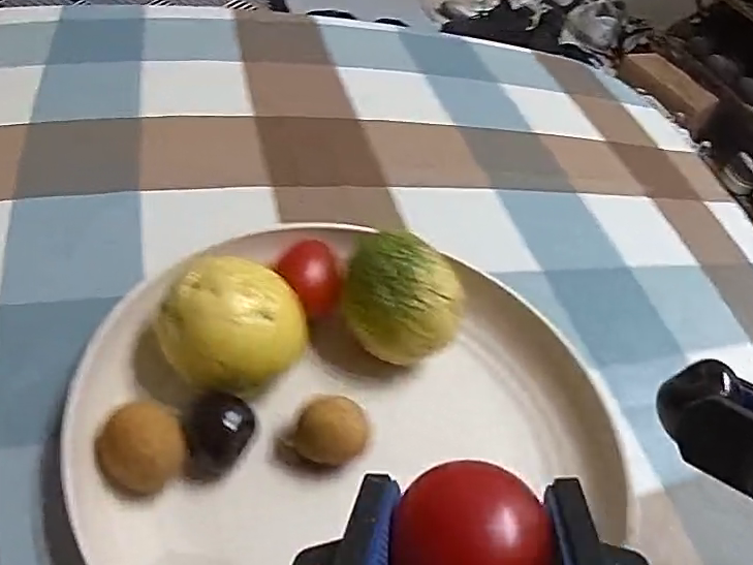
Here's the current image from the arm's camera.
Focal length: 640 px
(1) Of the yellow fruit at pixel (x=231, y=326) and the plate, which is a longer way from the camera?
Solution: The plate
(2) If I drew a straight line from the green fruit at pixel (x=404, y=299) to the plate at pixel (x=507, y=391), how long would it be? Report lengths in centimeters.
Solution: 7.0 cm
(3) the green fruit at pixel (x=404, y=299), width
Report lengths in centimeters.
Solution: 5.1 cm
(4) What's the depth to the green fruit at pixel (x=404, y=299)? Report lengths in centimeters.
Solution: 24.2 cm
